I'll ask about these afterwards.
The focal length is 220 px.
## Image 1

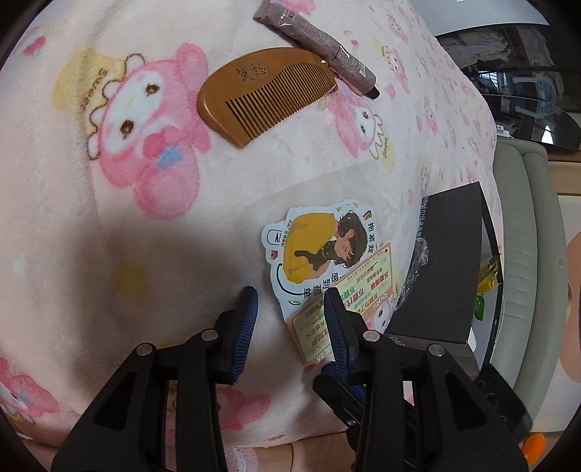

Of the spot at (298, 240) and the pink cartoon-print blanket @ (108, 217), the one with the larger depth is the spot at (298, 240).
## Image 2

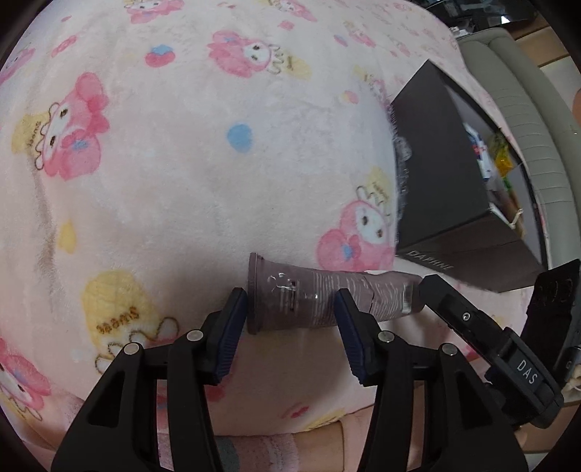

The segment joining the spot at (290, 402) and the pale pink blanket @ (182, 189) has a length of 155 mm.
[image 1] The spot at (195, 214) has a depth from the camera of 90 mm.
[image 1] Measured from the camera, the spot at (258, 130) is 107 mm away.
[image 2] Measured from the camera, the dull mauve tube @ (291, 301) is 115 mm away.
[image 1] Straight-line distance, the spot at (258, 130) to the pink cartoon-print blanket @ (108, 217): 84 mm.
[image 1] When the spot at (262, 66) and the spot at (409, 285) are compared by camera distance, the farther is the spot at (409, 285).
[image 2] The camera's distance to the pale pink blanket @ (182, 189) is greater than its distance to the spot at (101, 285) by 29 mm.
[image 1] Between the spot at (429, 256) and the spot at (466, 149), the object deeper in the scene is the spot at (466, 149).
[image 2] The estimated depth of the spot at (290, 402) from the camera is 126 mm.
